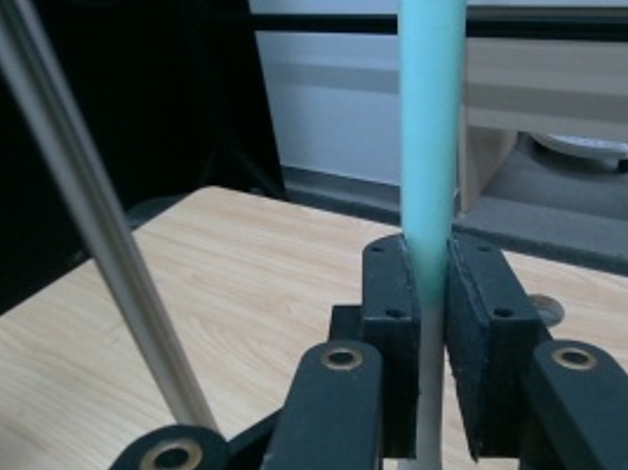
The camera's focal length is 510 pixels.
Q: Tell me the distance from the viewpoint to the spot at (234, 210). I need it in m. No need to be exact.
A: 0.75 meters.
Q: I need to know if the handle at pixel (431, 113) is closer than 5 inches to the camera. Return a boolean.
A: True
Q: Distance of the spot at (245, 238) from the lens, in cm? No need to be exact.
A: 68 centimeters.
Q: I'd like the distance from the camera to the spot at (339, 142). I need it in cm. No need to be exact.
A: 181 centimeters.
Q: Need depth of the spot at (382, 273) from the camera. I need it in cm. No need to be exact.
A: 9 centimeters.
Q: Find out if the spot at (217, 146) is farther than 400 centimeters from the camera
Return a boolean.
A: False
